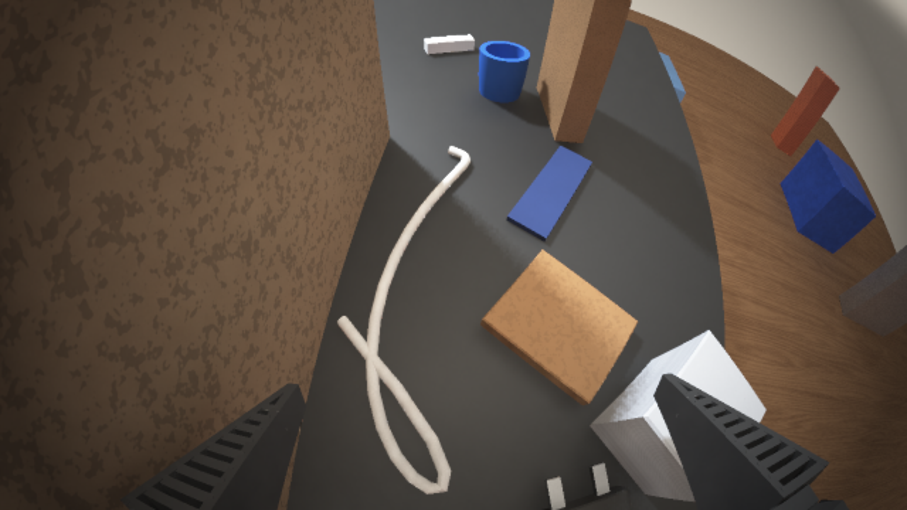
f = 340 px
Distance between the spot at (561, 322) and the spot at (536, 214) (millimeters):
70
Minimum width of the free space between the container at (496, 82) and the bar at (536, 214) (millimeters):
65
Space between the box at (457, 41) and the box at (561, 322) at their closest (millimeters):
252
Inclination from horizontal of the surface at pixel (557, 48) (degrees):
90
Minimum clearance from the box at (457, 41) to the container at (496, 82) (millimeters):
68
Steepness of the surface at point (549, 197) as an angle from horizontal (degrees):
0
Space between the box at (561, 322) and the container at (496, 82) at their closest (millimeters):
149
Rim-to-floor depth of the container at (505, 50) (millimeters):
39
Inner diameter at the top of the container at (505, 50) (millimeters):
32
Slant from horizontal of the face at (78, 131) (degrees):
90
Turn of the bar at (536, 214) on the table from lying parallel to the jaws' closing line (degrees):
55
